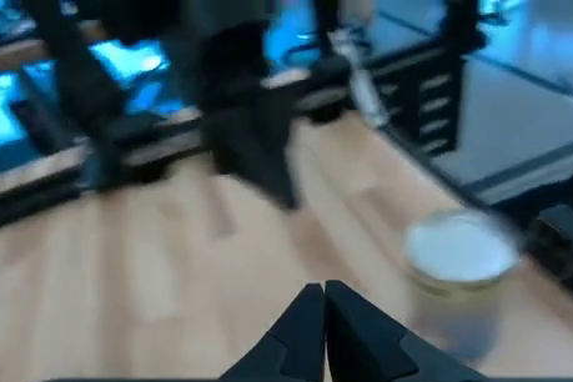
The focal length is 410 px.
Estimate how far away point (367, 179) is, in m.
0.50
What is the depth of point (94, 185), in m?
0.60
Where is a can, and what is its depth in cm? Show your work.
Position in the image: (461, 242)
Edges: (410, 267), (500, 294)
Span in the image = sqrt((500 - 410)^2 + (294 - 267)^2) = 94 px
True span ≈ 5.8 cm
Depth = focal length * true span / span in the image = 410 * 5.8 / 94 = 25.3 cm
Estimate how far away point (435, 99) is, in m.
0.72
